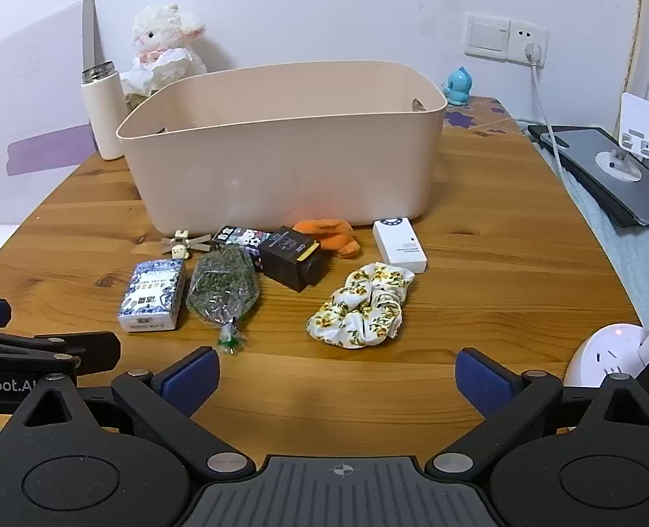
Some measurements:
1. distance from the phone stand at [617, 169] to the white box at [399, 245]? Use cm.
about 52.3 centimeters
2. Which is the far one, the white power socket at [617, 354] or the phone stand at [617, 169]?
the phone stand
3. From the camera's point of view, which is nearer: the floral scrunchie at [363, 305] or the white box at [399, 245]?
the floral scrunchie
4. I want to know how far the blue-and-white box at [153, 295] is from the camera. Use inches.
about 10.9 inches
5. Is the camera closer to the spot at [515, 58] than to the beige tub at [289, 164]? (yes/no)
no
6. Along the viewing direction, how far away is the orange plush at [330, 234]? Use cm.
about 31.2 centimeters
